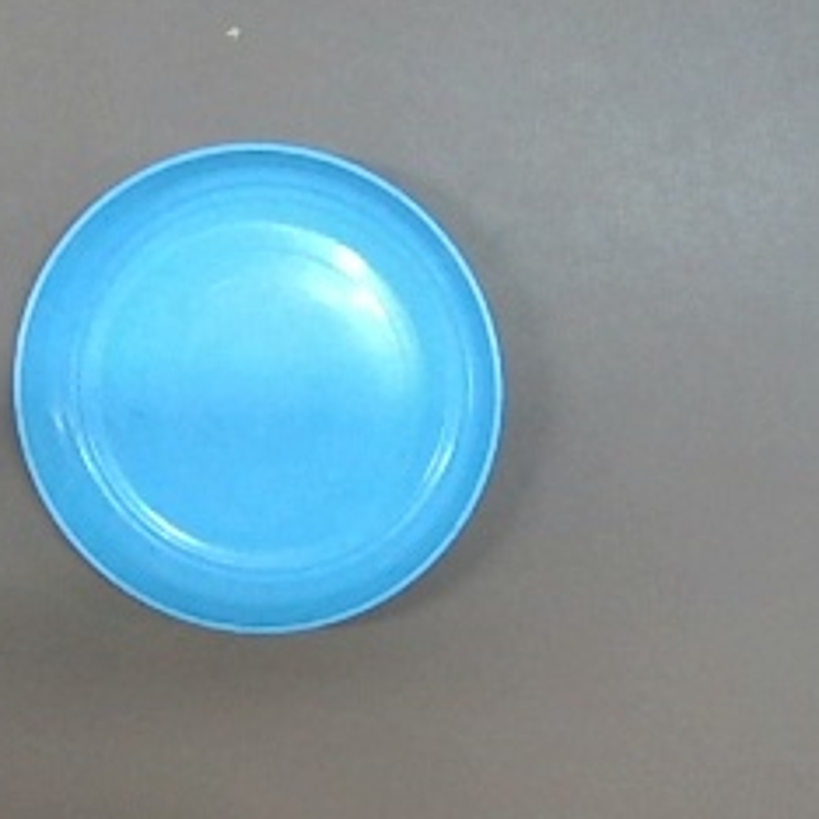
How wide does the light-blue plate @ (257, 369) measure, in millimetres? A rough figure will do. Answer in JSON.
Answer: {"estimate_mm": 196}
